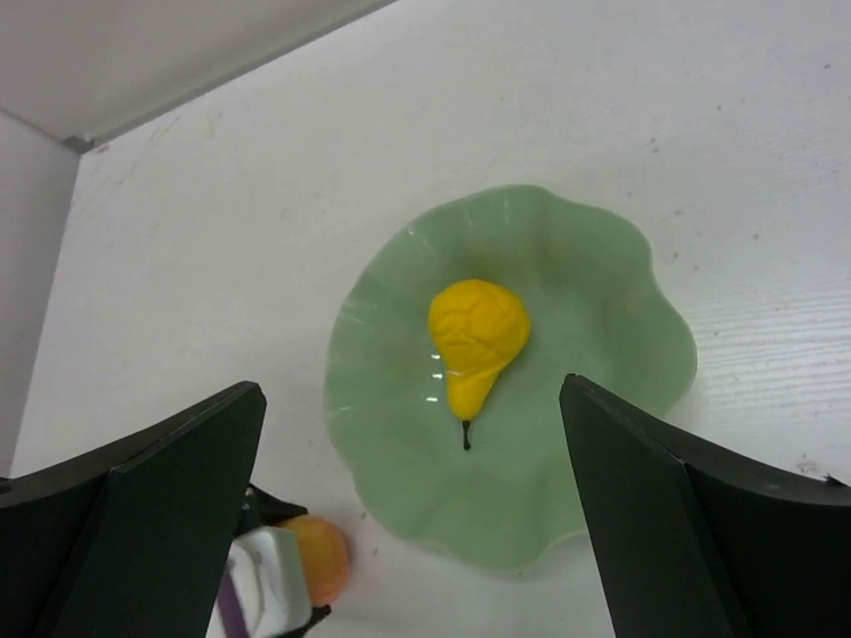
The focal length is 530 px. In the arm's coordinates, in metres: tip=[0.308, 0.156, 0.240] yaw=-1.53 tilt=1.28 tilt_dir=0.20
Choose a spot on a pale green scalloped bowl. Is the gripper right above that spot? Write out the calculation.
Pale green scalloped bowl: at (495, 504)
Spot straight below the gripper: (590, 459)
Offset right in the image ≈ -0.053 m
Offset up in the image ≈ -0.026 m
Image right, in the arm's axes = (cos(yaw), sin(yaw)) = (cos(-1.53), sin(-1.53)) = (0.041, -0.999)
Image up, in the arm's axes = (-sin(yaw), cos(yaw)) = (0.999, 0.041)
Move = offset right × image right + offset up × image up = -0.053 × (0.041, -0.999) + (-0.026) × (0.999, 0.041) = (-0.028, 0.052) m
Target = tip + move = (0.308, 0.156) + (-0.028, 0.052) = (0.280, 0.208) m
Distance to move = √((-0.028)² + 0.052²) = 0.059 m
Lined up (within 0.02 m)? 0.059 ≥ 0.02, so no
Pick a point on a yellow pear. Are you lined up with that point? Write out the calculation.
Yellow pear: at (476, 318)
Spot straight below the gripper: (590, 459)
Offset right in the image ≈ -0.044 m
Offset up in the image ≈ 0.082 m
Image right, in the arm's axes = (cos(yaw), sin(yaw)) = (cos(-1.53), sin(-1.53)) = (0.041, -0.999)
Image up, in the arm's axes = (-sin(yaw), cos(yaw)) = (0.999, 0.041)
Move = offset right × image right + offset up × image up = -0.044 × (0.041, -0.999) + 0.082 × (0.999, 0.041) = (0.080, 0.047) m
Target = tip + move = (0.308, 0.156) + (0.080, 0.047) = (0.388, 0.203) m
Distance to move = √(0.080² + 0.047²) = 0.093 m
Lined up (within 0.02 m)? 0.093 ≥ 0.02, so no
